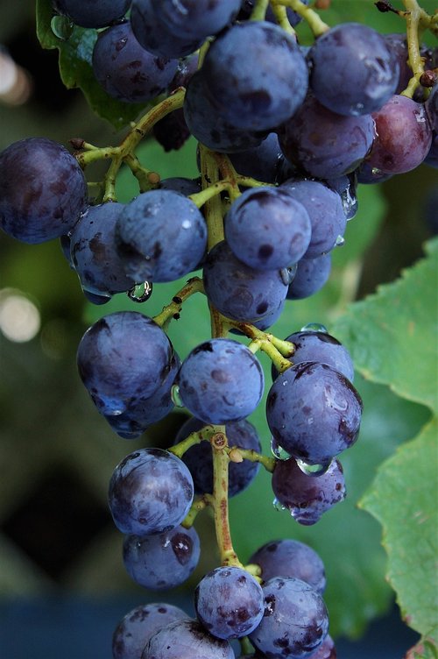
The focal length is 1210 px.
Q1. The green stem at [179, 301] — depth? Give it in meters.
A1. It's roughly 0.222 m from the lens.

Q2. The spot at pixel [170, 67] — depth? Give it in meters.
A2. It's roughly 0.238 m from the lens.

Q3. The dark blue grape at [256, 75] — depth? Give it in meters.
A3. It's roughly 0.192 m from the lens.

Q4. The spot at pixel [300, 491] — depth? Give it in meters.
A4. It's roughly 0.231 m from the lens.

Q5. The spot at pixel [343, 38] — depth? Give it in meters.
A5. It's roughly 0.196 m from the lens.

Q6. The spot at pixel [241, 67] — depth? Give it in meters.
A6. It's roughly 0.192 m from the lens.

